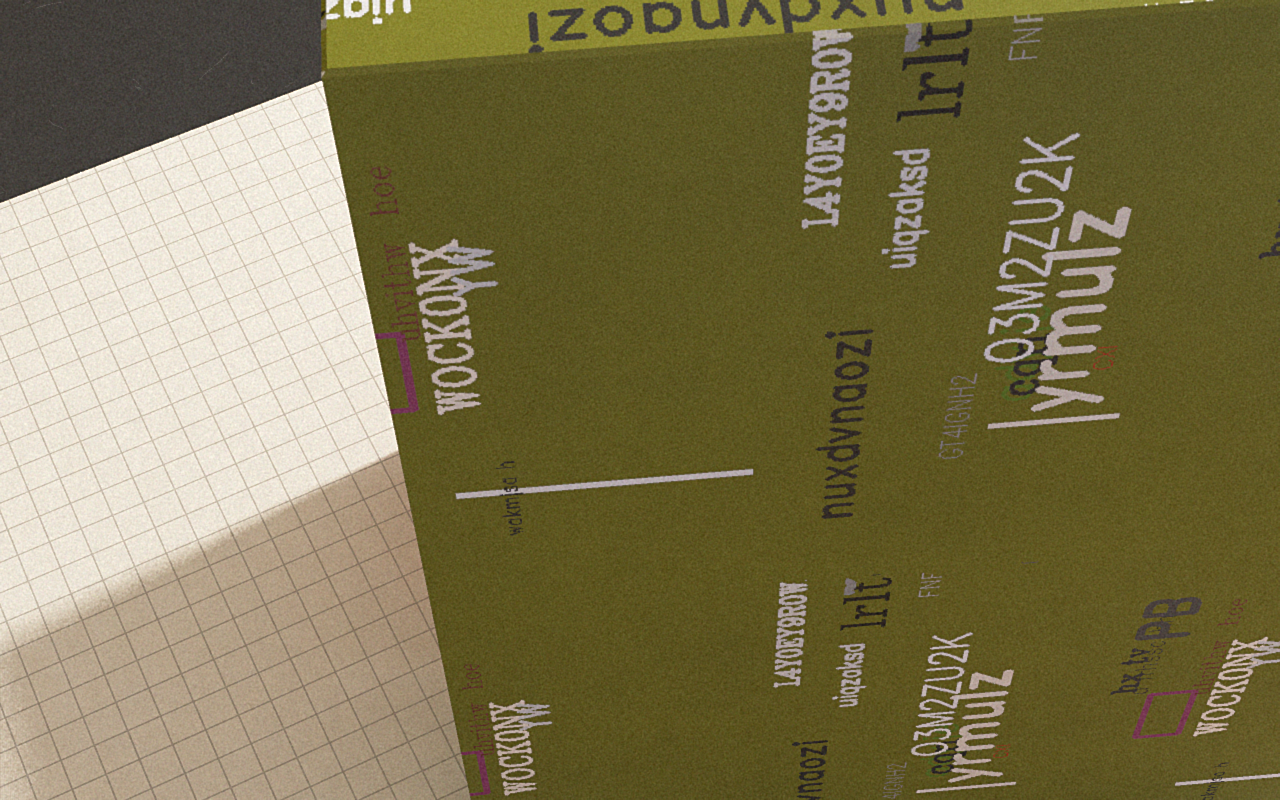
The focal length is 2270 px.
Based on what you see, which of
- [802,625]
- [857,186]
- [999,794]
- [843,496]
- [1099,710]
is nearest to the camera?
[857,186]

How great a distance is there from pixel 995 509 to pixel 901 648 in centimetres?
5.1

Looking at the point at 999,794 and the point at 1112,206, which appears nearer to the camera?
the point at 1112,206

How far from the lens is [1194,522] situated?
400 mm

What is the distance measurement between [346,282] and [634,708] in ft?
0.694

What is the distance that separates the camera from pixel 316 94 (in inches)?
25.74

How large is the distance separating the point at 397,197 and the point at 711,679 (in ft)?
0.521

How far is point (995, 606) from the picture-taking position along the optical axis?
42.0 cm

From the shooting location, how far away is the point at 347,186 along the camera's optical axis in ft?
0.996

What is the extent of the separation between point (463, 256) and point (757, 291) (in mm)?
44

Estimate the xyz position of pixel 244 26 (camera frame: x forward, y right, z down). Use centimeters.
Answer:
(164.5, -28.7, -27.1)

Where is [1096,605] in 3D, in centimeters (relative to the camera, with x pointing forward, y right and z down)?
(42.3, 8.5, 3.8)

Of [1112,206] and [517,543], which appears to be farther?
[517,543]

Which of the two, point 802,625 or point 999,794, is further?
point 999,794

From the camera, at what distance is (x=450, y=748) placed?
0.539 meters

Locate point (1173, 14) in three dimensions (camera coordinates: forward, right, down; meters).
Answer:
(0.289, 0.068, -0.049)

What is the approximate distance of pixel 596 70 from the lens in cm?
28.9

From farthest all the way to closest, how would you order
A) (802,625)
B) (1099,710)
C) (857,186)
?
(1099,710), (802,625), (857,186)

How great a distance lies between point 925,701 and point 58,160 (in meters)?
1.239

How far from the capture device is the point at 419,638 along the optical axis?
21.86 inches

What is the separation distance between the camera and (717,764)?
1.535 feet

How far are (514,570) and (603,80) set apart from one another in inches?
4.97

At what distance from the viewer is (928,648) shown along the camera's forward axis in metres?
0.432
